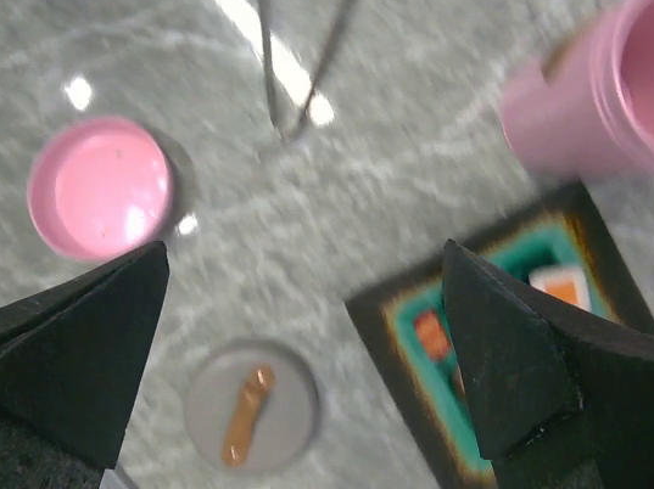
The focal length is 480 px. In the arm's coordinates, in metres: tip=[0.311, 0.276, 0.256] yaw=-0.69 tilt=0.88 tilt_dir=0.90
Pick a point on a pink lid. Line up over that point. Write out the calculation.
Pink lid: at (99, 185)
Where the gripper would land: (322, 218)
Error right in the picture ~ -0.181 m
Error up in the picture ~ 0.026 m
Picture right, in the arm's axes = (cos(yaw), sin(yaw)) = (cos(-0.69), sin(-0.69)) = (0.771, -0.637)
Picture up, in the arm's axes = (-sin(yaw), cos(yaw)) = (0.637, 0.771)
Move = error right * picture right + error up * picture up = -0.181 * (0.771, -0.637) + 0.026 * (0.637, 0.771) = (-0.123, 0.135) m
Goal = tip + move = (0.311, 0.276) + (-0.123, 0.135) = (0.188, 0.411) m
Distance to move = sqrt((-0.123)**2 + 0.135**2) = 0.183 m
Lined up to begin with (within 0.02 m)? 0.183 >= 0.02, so no
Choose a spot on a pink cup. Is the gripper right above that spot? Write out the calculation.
Pink cup: at (616, 108)
Where the gripper would land: (322, 218)
Error right in the picture ~ 0.154 m
Error up in the picture ~ 0.063 m
Picture right, in the arm's axes = (cos(yaw), sin(yaw)) = (cos(-0.69), sin(-0.69)) = (0.771, -0.637)
Picture up, in the arm's axes = (-sin(yaw), cos(yaw)) = (0.637, 0.771)
Move = error right * picture right + error up * picture up = 0.154 * (0.771, -0.637) + 0.063 * (0.637, 0.771) = (0.159, -0.050) m
Goal = tip + move = (0.311, 0.276) + (0.159, -0.050) = (0.470, 0.226) m
Distance to move = sqrt(0.159**2 + (-0.050)**2) = 0.167 m
Lined up (within 0.02 m)? 0.167 >= 0.02, so no
